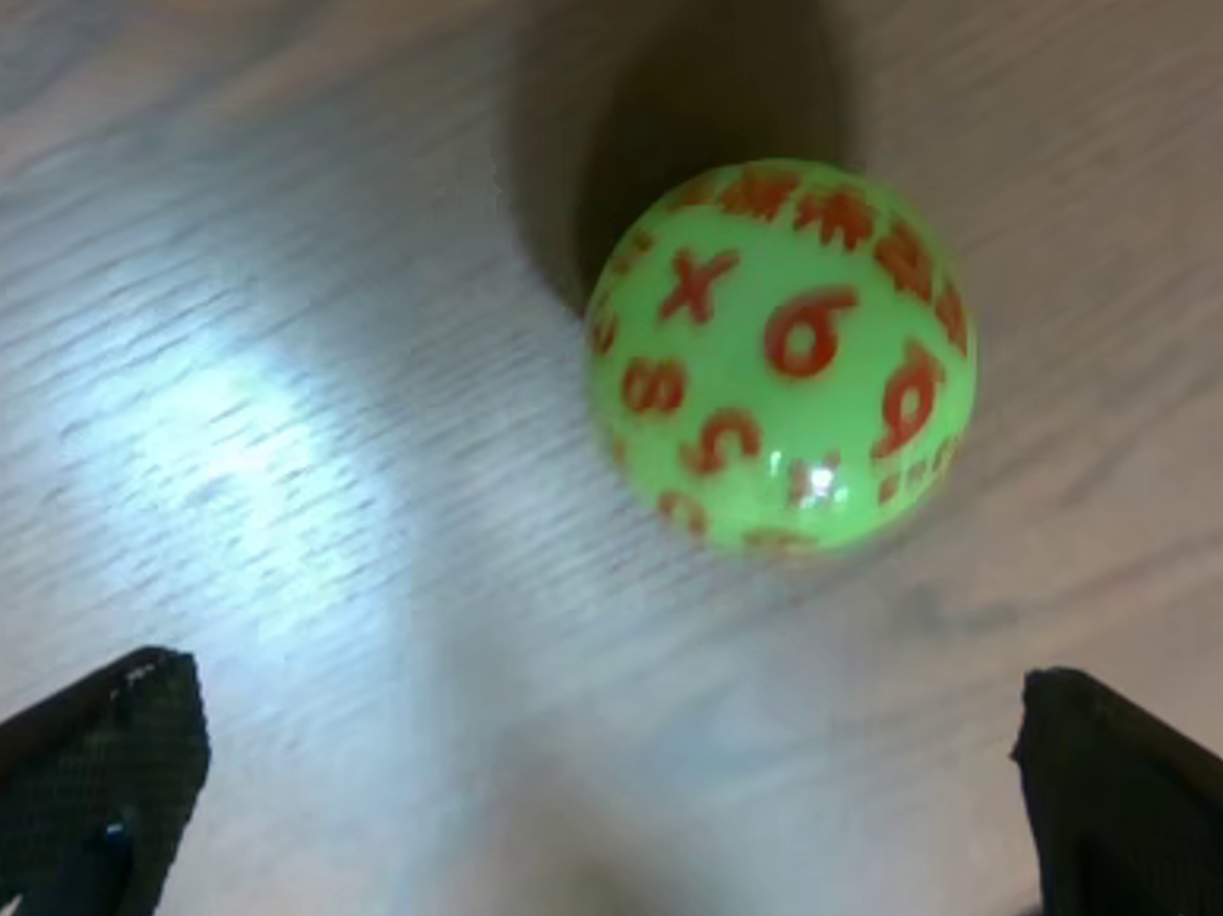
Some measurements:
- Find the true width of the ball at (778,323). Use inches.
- It measures about 2.3 in.
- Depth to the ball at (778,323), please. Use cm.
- It's roughly 14.6 cm from the lens.
